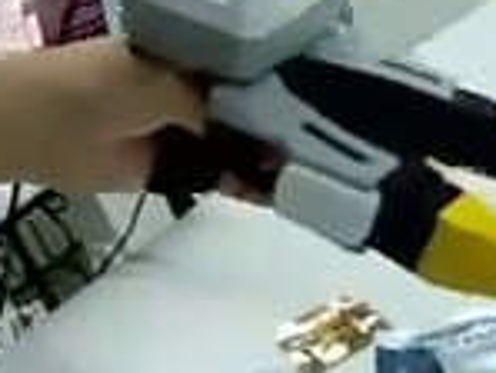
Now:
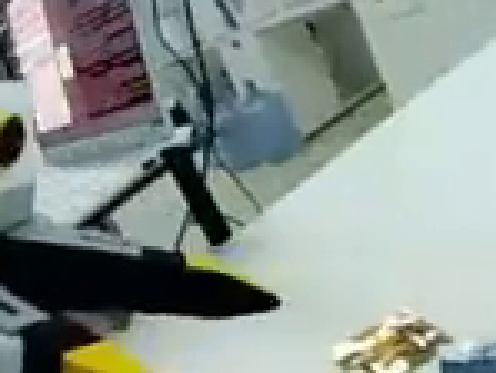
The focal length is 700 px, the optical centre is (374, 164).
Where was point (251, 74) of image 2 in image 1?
hidden
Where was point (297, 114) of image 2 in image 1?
hidden
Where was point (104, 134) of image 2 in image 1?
hidden
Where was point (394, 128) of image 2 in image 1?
hidden
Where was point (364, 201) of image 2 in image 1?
hidden
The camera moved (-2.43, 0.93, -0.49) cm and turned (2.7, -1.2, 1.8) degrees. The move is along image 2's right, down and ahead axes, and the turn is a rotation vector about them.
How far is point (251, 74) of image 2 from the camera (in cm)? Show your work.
In image 1: hidden, so can't triangulate
Depth by eye: about 395.7 cm
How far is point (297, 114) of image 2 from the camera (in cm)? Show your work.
In image 1: hidden, so can't triangulate
Depth by eye: about 402.0 cm
